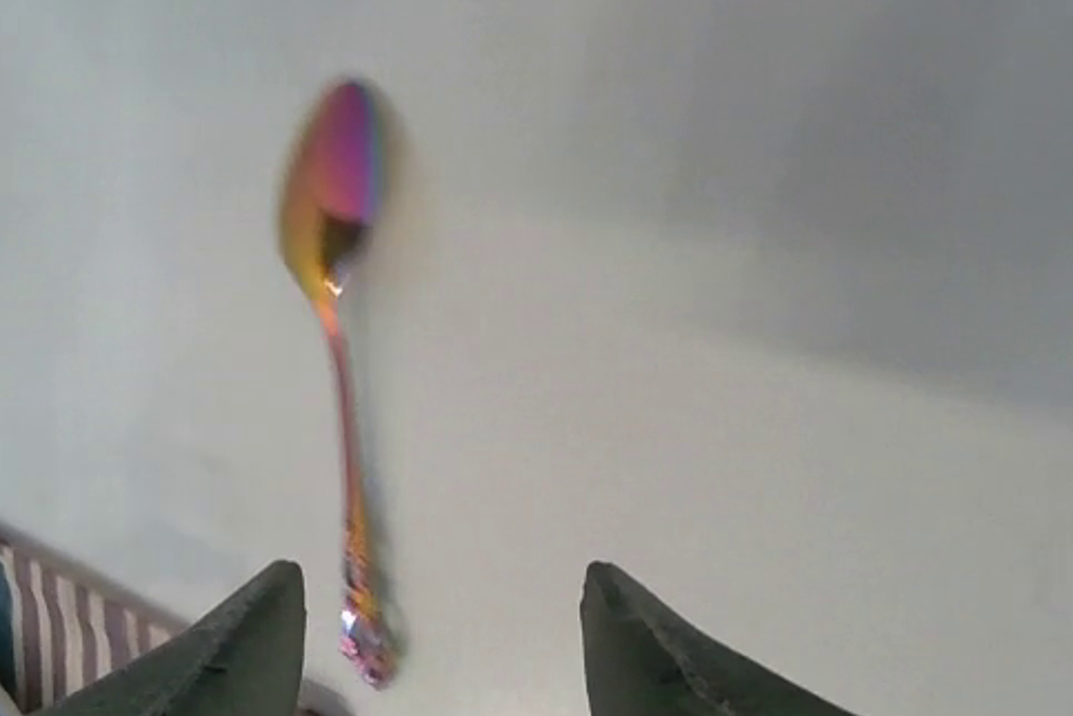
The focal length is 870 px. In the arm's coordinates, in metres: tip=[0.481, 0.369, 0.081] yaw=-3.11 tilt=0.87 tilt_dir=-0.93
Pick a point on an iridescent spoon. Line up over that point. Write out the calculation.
Iridescent spoon: pixel (334, 176)
Going straight down, the gripper lands at: (604, 497)
Gap right in the image ~ -0.076 m
Gap up in the image ~ 0.076 m
Image right, in the arm's axes = (cos(yaw), sin(yaw)) = (cos(-3.11), sin(-3.11)) = (-1.000, -0.032)
Image up, in the arm's axes = (-sin(yaw), cos(yaw)) = (0.032, -1.000)
Move = gap right * image right + gap up * image up = -0.076 * (-1.000, -0.032) + 0.076 * (0.032, -1.000) = (0.078, -0.074) m
Target = tip + move = (0.481, 0.369) + (0.078, -0.074) = (0.559, 0.295) m
Length of the move = sqrt(0.078**2 + (-0.074)**2) = 0.108 m
Lined up before moving (within 0.02 m)? 0.108 >= 0.02, so no
